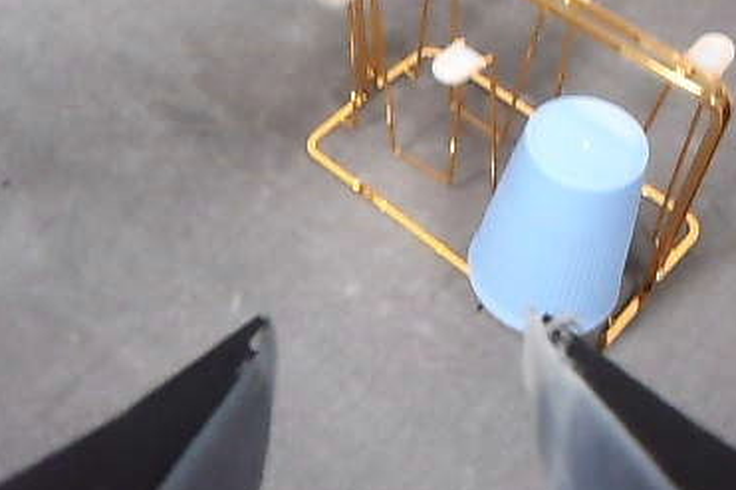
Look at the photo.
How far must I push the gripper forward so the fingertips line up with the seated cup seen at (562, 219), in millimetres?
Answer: about 263mm
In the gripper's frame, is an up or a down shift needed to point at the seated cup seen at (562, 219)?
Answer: down
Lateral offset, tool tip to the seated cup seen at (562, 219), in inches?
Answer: right: 2.5in
